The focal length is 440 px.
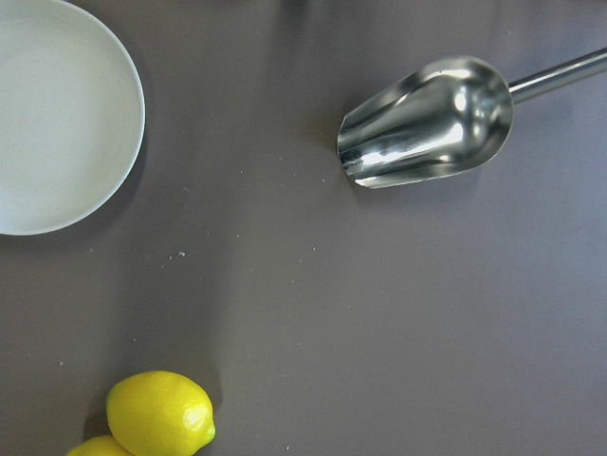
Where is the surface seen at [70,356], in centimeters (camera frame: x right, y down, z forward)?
(-20.6, 11.4, 38.5)

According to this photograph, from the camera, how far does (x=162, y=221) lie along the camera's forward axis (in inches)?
15.44

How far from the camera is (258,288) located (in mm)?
396

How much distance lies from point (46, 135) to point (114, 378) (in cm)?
22.2

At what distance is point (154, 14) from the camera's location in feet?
1.294

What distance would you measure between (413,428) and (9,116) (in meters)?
0.457

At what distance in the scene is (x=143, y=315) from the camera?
1.278 feet

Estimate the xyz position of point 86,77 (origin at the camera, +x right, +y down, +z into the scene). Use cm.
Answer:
(-19.3, -13.2, 38.9)

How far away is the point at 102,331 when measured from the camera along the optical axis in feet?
1.270

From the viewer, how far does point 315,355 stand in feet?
1.307

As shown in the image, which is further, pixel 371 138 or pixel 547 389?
pixel 547 389

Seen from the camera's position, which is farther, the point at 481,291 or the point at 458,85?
the point at 481,291

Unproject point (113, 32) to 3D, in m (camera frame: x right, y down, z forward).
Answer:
(-0.172, -0.174, 0.393)

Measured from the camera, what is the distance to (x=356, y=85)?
1.326 feet

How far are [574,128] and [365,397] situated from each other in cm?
32.0

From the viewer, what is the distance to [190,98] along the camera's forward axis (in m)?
0.395

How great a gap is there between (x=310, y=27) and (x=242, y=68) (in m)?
0.074

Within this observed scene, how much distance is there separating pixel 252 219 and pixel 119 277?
12.8cm

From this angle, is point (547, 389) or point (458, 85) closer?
point (458, 85)

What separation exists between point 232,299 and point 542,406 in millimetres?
306

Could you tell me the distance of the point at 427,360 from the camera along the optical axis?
40.4 centimetres
